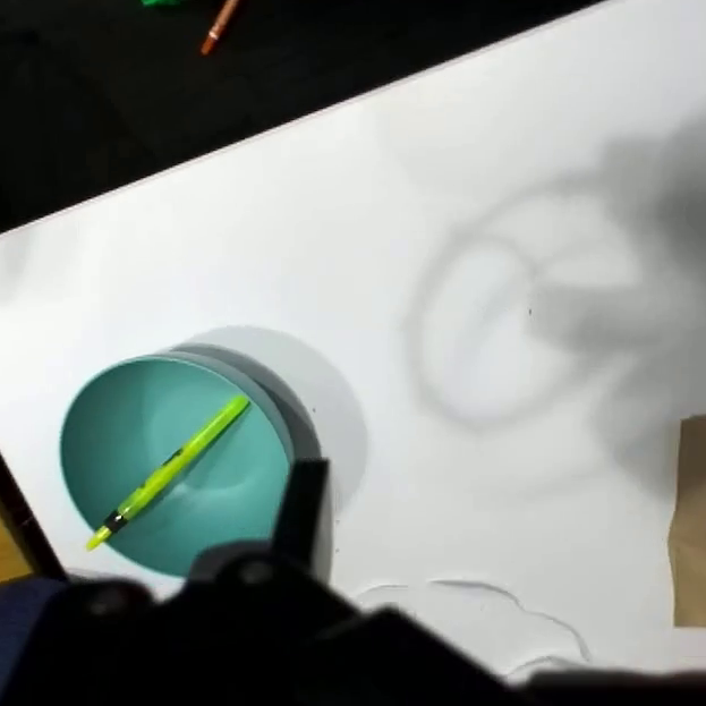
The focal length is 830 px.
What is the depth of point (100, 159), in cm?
143.0
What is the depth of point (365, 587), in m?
0.67
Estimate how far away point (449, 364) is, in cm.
59.6
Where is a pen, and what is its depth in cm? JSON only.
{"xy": [164, 476], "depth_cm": 62.1}
